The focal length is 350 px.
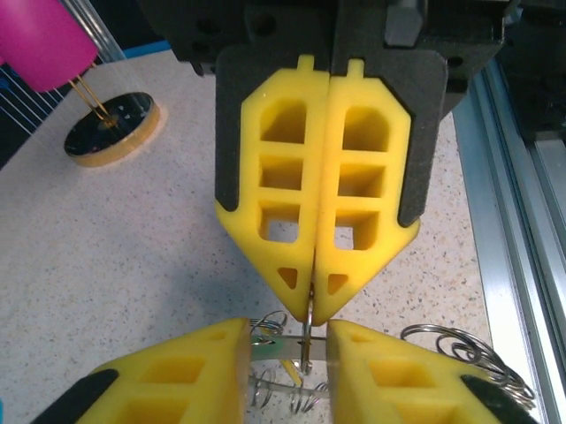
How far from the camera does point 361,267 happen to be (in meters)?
0.086

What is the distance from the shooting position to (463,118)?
0.367 metres

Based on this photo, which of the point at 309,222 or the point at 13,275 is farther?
the point at 13,275

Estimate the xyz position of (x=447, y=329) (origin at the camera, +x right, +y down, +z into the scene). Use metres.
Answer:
(0.113, 0.081, 0.234)

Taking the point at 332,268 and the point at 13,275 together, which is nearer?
the point at 332,268

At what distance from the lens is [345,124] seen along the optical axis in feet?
0.282

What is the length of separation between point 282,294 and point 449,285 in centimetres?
21.6

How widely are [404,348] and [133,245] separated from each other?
1.197 feet

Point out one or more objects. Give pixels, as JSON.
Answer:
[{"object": "keys", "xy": [276, 347]}]

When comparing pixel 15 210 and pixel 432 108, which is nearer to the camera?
pixel 432 108

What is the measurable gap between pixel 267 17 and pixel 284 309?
241mm

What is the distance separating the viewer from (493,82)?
378mm

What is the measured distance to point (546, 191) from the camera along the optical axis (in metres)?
0.285

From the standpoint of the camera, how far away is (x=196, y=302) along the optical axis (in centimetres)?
31.4

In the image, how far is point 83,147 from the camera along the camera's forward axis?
506 mm

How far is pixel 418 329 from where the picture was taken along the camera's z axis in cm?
24.6

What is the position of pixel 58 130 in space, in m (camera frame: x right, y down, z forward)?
(-0.405, -0.147, 0.615)
